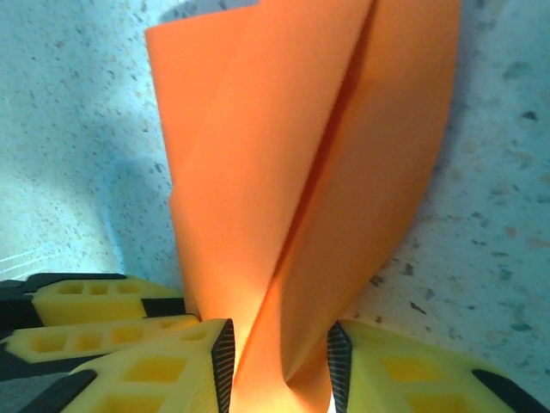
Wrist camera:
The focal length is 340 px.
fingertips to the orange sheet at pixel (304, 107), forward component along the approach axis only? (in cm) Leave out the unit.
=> 1.4
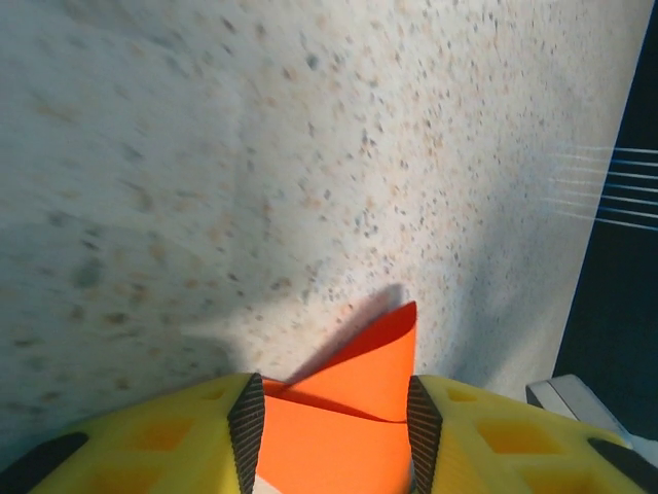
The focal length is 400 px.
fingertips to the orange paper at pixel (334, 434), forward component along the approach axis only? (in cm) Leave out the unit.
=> 1.8
